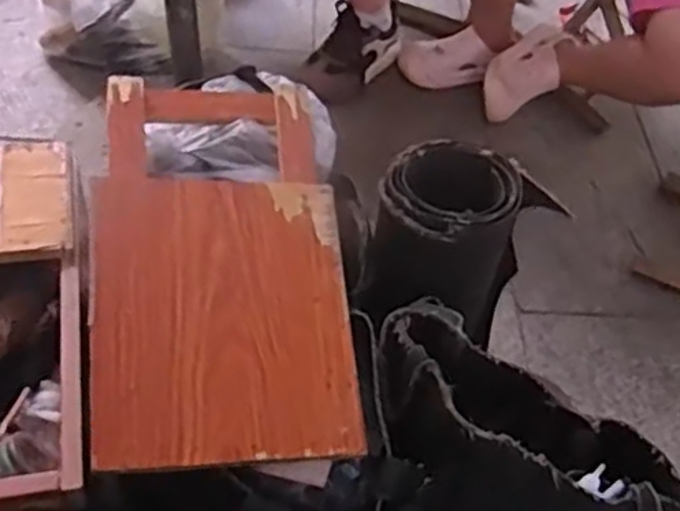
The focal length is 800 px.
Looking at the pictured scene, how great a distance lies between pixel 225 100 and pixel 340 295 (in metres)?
0.26

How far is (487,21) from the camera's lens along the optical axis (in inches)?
49.64

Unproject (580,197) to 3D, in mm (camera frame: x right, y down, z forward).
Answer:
(371, -86, 1224)

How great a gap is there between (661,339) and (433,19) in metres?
0.69

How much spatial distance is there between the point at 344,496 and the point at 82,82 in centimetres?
82.6

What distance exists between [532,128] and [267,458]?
0.85m

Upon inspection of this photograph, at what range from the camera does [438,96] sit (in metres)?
1.31

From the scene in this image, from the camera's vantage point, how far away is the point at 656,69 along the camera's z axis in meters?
1.09

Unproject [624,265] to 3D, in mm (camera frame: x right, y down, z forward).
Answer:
(407, 15, 1128)

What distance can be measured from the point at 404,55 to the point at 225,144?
2.007 ft

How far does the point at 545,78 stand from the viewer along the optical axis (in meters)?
1.27

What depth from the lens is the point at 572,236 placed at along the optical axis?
1169 millimetres

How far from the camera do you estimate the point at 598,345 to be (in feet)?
3.35

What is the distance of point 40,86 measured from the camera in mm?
1251

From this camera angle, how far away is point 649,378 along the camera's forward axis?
988mm

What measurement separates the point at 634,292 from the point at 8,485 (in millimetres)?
817

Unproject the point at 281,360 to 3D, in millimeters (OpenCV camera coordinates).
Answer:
(-51, 93, 698)

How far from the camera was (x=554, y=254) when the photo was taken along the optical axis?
44.72 inches
